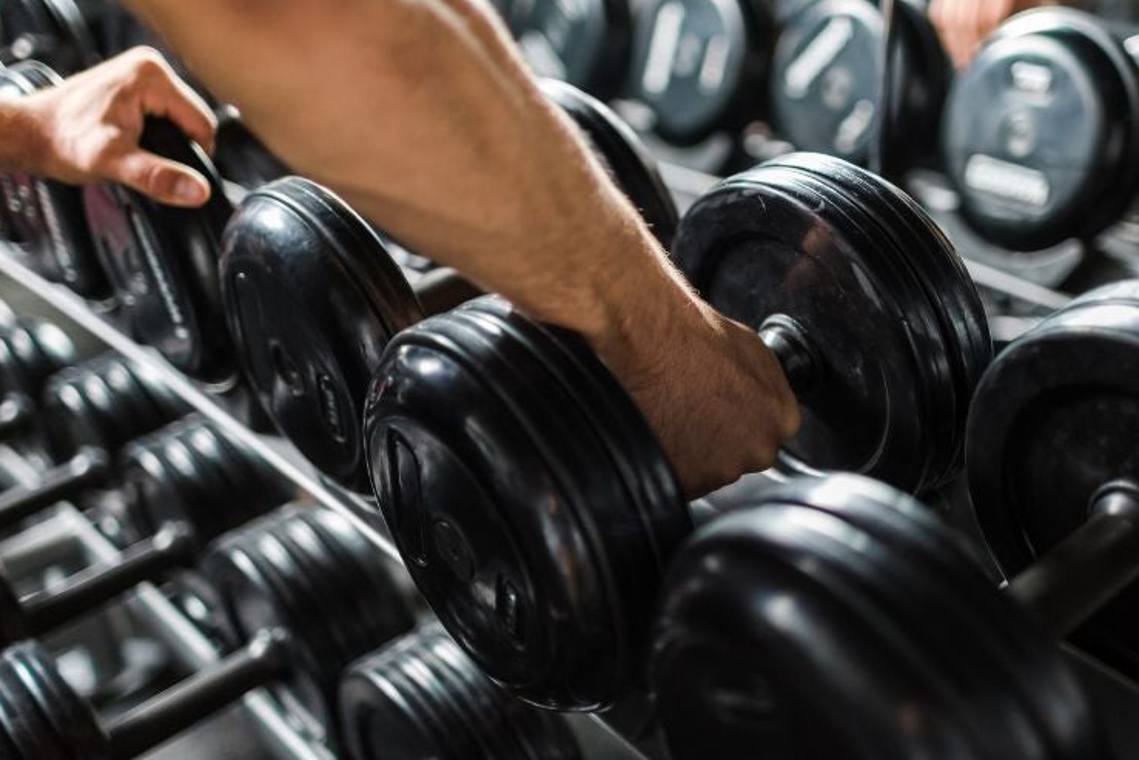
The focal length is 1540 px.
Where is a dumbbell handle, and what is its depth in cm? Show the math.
Pixel: (108, 580)
Endpoints: (25, 622), (194, 535)
Size in the image = sqrt((194 - 25)^2 + (622 - 535)^2) = 190 px
Actual size ≈ 12.0 cm
Depth = focal length * actual size / size in the image = 1540 * 12.0 / 190 = 97.3 cm
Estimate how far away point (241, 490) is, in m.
1.034
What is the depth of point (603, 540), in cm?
59.5
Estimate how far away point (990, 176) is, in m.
1.119
